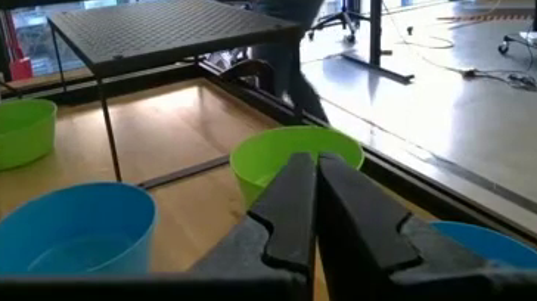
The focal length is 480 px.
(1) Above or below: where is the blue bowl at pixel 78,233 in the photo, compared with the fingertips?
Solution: below
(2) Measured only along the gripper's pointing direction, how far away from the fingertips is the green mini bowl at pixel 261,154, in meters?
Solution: 0.326 m
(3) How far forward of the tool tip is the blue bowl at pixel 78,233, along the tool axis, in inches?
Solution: 9.1 in
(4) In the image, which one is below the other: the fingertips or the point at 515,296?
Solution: the point at 515,296
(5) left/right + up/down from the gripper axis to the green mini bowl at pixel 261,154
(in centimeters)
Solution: left by 2.1 cm, then down by 17.0 cm
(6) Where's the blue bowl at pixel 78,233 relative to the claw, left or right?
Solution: left
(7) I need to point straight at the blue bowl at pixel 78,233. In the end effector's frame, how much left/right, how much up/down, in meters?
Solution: left by 0.171 m, then down by 0.194 m
